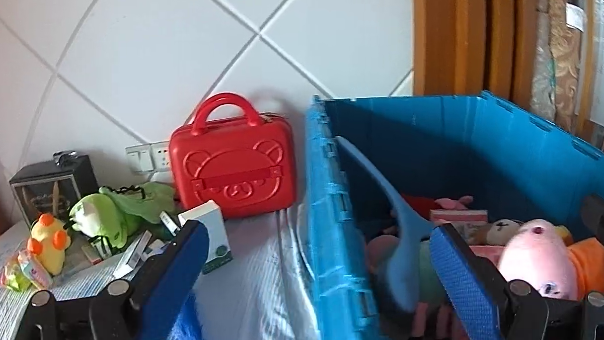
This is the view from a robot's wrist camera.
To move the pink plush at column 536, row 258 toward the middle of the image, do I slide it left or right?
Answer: left
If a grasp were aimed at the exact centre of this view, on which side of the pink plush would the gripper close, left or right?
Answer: left
